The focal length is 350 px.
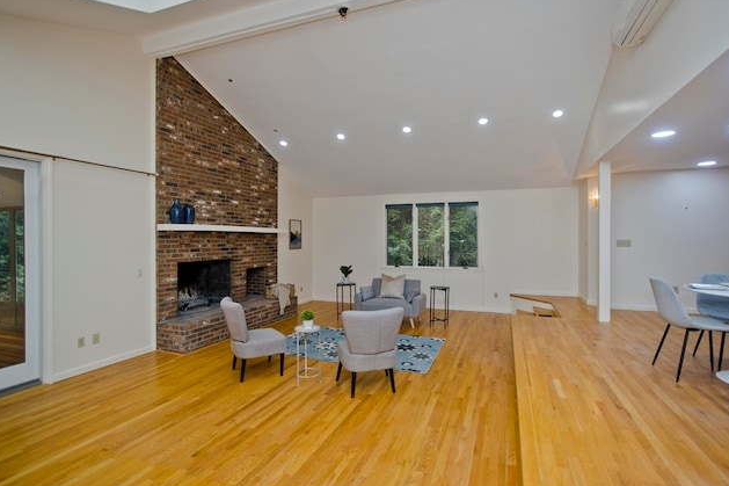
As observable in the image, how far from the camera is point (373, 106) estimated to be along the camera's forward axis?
5.14 m

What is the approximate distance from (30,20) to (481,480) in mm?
5587

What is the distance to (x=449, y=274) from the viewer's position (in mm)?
7549

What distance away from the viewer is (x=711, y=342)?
3294mm

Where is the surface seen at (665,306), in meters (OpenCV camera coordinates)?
(2.79, 0.59, 3.27)

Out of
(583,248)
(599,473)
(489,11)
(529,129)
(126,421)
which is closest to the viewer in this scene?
(599,473)

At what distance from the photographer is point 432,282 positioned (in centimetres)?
771

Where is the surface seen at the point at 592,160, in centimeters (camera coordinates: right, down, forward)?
(319, -115, 493)

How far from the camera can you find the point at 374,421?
9.70 ft

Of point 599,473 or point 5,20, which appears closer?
point 599,473

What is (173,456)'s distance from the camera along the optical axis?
2.47 metres

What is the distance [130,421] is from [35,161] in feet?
9.17

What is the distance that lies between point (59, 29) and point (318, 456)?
191 inches

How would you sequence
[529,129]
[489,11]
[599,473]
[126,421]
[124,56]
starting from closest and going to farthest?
[599,473] < [126,421] < [489,11] < [124,56] < [529,129]

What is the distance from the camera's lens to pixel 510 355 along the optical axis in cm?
456

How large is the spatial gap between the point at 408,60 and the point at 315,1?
1.27m

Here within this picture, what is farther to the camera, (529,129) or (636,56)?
(529,129)

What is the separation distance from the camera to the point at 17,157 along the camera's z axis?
346 cm

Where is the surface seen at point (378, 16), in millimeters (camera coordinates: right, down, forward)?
(150, -2416, 3785)

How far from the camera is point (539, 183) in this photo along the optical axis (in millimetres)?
6819

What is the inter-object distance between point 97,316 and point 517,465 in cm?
450

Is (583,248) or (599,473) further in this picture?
(583,248)

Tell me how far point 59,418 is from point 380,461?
273 cm
